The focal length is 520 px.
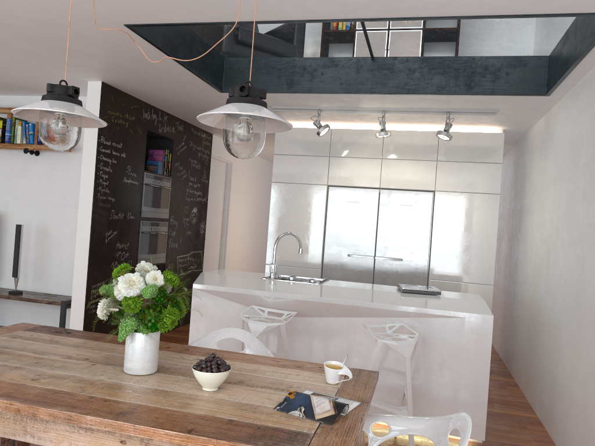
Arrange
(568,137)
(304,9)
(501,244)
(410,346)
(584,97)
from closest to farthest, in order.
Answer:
(304,9)
(410,346)
(584,97)
(568,137)
(501,244)

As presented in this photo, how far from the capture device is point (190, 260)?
653 centimetres

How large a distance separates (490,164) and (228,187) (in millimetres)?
3914

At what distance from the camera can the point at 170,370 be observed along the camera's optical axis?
6.90 feet

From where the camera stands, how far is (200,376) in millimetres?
1859

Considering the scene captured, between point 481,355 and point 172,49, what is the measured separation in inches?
117

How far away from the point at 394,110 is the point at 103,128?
2638 mm

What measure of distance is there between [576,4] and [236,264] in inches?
253

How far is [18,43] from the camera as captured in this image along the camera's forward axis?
12.0ft

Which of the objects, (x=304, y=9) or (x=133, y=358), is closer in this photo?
(x=133, y=358)

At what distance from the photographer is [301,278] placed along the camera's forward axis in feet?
15.2

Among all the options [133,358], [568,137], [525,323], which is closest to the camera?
[133,358]

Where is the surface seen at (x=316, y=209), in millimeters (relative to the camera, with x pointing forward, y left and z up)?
(5607, -206, 142)

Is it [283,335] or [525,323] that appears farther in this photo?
[525,323]

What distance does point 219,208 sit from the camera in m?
7.59

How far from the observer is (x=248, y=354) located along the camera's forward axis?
246cm

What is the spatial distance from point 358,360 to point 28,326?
2099 mm

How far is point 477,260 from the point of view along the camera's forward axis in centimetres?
520

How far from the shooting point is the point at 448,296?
13.0 feet

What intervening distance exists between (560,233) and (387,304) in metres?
1.42

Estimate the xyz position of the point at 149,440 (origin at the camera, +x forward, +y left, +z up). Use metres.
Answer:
(1.59, 0.46, -0.67)

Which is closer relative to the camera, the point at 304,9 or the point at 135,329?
the point at 135,329

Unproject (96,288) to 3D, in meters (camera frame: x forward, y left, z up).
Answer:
(4.68, 1.82, -0.59)
